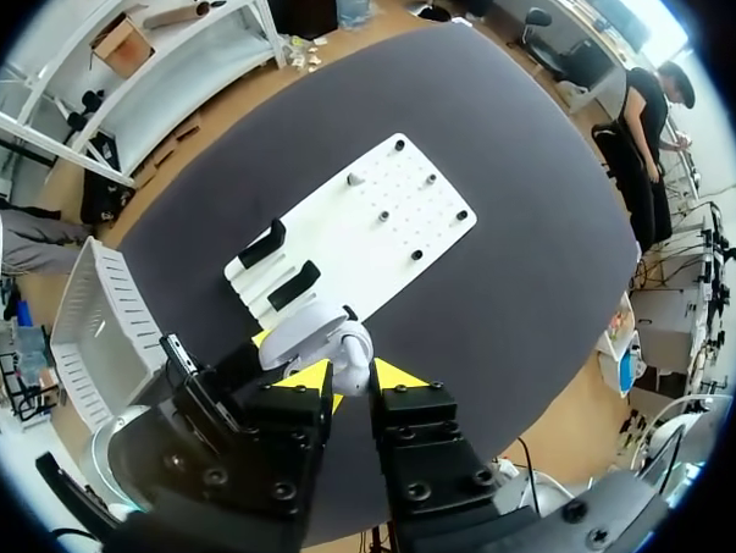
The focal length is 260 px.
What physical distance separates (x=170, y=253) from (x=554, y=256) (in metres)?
0.58

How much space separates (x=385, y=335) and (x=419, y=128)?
0.28 m

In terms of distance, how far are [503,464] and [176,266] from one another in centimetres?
95.5

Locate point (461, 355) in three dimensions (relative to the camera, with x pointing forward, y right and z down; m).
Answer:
(0.310, 0.122, 0.103)

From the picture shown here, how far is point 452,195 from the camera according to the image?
31.0 cm

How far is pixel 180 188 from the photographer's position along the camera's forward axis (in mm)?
298

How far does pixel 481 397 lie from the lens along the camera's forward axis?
0.31 meters

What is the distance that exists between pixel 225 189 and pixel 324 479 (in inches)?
17.44

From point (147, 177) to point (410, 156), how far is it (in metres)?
1.52

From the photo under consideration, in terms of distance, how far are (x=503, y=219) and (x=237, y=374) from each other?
0.35m

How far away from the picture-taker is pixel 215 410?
0.412 feet

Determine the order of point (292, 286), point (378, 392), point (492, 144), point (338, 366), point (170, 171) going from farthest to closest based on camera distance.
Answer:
point (170, 171)
point (492, 144)
point (292, 286)
point (338, 366)
point (378, 392)

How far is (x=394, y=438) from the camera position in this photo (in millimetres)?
68

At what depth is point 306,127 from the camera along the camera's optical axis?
0.31 m

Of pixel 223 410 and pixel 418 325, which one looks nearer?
pixel 223 410

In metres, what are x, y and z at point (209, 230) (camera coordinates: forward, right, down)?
(0.299, -0.214, -0.062)

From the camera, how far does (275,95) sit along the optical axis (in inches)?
12.30

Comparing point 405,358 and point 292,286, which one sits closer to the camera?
point 292,286

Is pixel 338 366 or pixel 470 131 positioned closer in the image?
pixel 338 366

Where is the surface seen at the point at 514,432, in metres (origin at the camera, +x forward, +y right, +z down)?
(0.311, 0.238, 0.253)

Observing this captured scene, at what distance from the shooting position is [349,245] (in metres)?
0.30

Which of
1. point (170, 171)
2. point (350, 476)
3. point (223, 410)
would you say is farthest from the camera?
point (170, 171)

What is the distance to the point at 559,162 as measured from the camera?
331 mm
